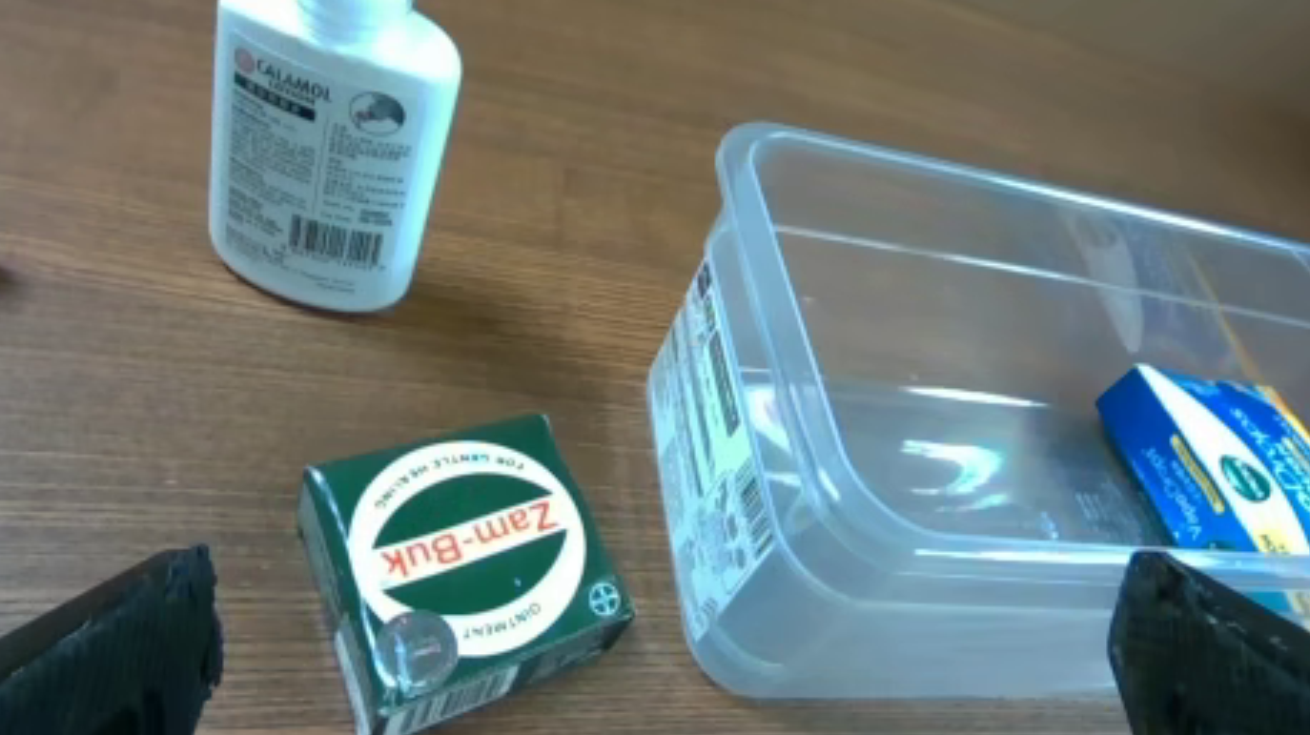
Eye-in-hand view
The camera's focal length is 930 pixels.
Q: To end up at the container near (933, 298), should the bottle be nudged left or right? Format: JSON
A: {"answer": "right"}
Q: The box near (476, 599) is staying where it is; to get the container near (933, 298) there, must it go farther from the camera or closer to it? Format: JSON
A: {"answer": "closer"}
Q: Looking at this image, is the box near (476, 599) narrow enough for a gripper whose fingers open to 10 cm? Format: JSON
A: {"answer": true}
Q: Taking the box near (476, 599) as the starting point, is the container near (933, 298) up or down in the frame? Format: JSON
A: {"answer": "up"}
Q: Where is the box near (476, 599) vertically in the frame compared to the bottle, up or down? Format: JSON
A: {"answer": "down"}
